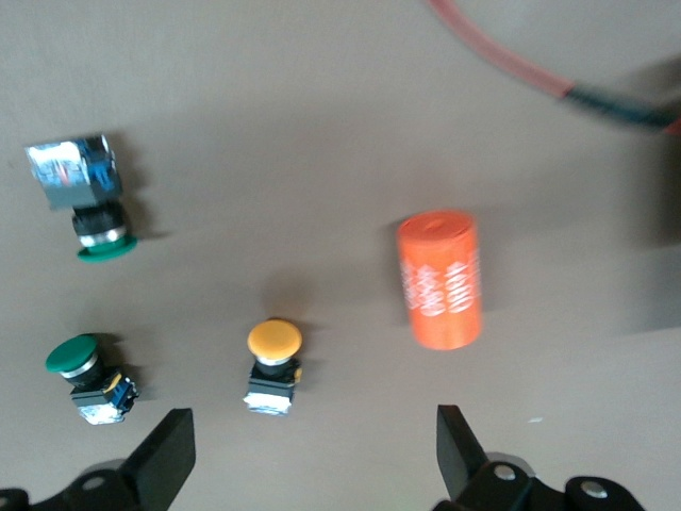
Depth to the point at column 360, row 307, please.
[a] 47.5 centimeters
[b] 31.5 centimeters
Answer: b
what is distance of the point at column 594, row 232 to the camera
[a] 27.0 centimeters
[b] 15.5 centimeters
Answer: a
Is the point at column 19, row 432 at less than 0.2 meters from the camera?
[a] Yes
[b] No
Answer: b
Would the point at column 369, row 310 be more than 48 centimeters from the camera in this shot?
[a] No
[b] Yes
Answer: a
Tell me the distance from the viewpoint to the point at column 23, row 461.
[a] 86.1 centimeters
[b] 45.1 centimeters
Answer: b
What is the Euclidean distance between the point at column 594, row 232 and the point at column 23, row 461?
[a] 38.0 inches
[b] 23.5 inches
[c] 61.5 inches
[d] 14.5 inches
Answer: b
